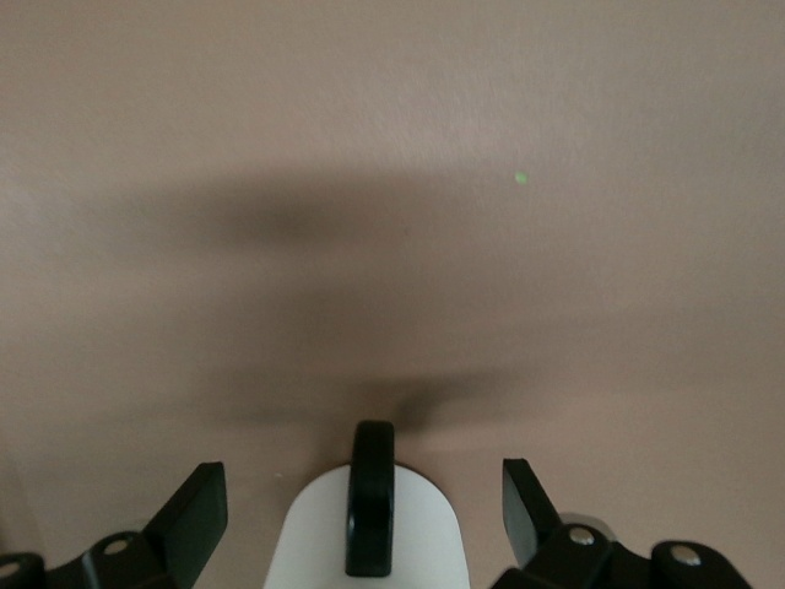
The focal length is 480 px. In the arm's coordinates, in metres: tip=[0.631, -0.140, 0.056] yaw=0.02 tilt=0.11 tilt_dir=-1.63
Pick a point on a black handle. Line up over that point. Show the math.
Black handle: at (371, 515)
Going straight down, the gripper lands at: (368, 429)
Offset right in the image ≈ 0.002 m
Offset up in the image ≈ -0.017 m
Image right, in the arm's axes = (cos(yaw), sin(yaw)) = (cos(0.02), sin(0.02)) = (1.000, 0.020)
Image up, in the arm's axes = (-sin(yaw), cos(yaw)) = (-0.020, 1.000)
Move = offset right × image right + offset up × image up = 0.002 × (1.000, 0.020) + (-0.017) × (-0.020, 1.000) = (0.002, -0.017) m
Target = tip + move = (0.631, -0.140) + (0.002, -0.017) = (0.633, -0.157) m
Distance to move = √(0.002² + (-0.017)²) = 0.017 m
Lined up already (within 0.02 m)? 0.017 < 0.02, so yes
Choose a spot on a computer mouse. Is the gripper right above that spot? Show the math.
Computer mouse: at (416, 541)
Going straight down, the gripper lands at: (368, 429)
Offset right in the image ≈ 0.018 m
Offset up in the image ≈ -0.042 m
Image right, in the arm's axes = (cos(yaw), sin(yaw)) = (cos(0.02), sin(0.02)) = (1.000, 0.020)
Image up, in the arm's axes = (-sin(yaw), cos(yaw)) = (-0.020, 1.000)
Move = offset right × image right + offset up × image up = 0.018 × (1.000, 0.020) + (-0.042) × (-0.020, 1.000) = (0.019, -0.042) m
Target = tip + move = (0.631, -0.140) + (0.019, -0.042) = (0.650, -0.182) m
Distance to move = √(0.019² + (-0.042)²) = 0.046 m
Lined up (within 0.02 m)? 0.046 ≥ 0.02, so no
